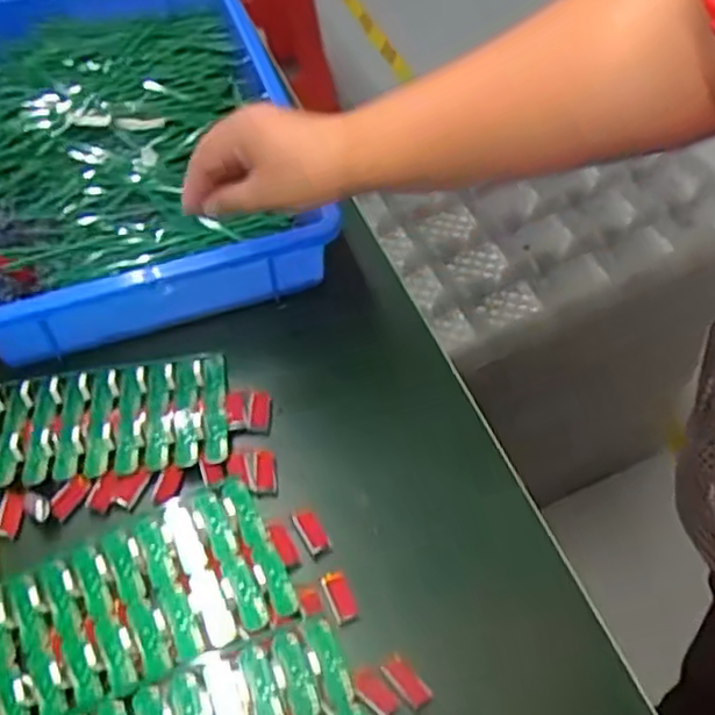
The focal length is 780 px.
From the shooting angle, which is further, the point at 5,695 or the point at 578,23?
the point at 5,695

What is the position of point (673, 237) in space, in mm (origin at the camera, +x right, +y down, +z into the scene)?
(382, -145, 956)

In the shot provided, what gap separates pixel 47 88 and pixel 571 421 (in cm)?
77.9

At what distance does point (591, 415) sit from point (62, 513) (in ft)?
2.575

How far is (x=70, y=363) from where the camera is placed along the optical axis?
1.949 feet

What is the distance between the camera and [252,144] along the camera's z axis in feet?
1.454

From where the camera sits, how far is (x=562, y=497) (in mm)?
1322

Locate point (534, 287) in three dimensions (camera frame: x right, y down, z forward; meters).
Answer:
(0.210, -0.083, 0.933)

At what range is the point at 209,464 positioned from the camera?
0.533 meters

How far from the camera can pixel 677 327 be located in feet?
3.302

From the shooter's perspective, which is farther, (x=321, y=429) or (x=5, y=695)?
(x=321, y=429)

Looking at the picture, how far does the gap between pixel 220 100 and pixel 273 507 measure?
408mm

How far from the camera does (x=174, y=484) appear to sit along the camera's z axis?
0.535 meters

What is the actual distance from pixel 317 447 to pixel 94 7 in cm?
51.4

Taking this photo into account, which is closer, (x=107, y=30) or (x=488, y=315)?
(x=107, y=30)

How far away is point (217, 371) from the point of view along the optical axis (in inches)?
23.21

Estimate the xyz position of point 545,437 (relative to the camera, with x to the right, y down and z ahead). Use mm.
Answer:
(264, 113, 1107)

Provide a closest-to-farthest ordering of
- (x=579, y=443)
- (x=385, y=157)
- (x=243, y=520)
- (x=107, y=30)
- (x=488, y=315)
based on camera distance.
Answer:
(x=385, y=157)
(x=243, y=520)
(x=107, y=30)
(x=488, y=315)
(x=579, y=443)

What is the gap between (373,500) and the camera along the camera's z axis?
545mm

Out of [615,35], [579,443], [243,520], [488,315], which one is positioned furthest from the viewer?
[579,443]

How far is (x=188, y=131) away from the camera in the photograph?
2.341 ft

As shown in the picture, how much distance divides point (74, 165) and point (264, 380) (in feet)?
0.940

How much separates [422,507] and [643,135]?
0.284m
